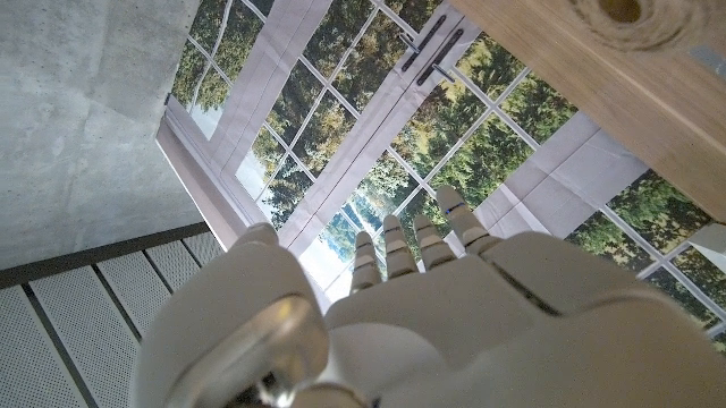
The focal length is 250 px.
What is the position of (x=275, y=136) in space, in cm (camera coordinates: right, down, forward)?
(-24.0, -20.0, 73.9)

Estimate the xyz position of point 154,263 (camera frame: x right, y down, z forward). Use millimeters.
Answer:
(-1058, 252, 1321)

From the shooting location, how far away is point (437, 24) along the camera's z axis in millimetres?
535

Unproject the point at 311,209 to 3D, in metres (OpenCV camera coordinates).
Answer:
(-0.130, -0.005, 0.717)

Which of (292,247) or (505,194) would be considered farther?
(292,247)

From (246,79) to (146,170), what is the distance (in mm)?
753

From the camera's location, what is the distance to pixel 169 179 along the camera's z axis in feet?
4.163

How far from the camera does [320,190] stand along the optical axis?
0.698m

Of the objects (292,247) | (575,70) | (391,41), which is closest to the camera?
(575,70)

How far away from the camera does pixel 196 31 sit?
0.805m

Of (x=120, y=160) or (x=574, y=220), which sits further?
(x=120, y=160)

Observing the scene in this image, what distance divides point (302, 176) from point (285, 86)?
23.1 centimetres

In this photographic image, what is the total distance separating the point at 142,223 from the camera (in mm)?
1315

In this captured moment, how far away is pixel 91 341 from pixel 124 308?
14.8 centimetres

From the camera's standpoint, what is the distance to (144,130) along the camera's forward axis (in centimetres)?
101.4

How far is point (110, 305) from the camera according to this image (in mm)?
1098

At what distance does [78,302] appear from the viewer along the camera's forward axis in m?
1.046

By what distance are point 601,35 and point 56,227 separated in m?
1.663

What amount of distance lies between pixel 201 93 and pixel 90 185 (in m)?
0.616

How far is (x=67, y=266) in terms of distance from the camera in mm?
1101

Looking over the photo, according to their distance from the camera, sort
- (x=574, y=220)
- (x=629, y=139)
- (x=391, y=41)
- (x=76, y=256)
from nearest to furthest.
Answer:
(x=629, y=139) → (x=574, y=220) → (x=391, y=41) → (x=76, y=256)

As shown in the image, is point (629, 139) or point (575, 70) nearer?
point (575, 70)

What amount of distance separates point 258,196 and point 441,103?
0.578 meters
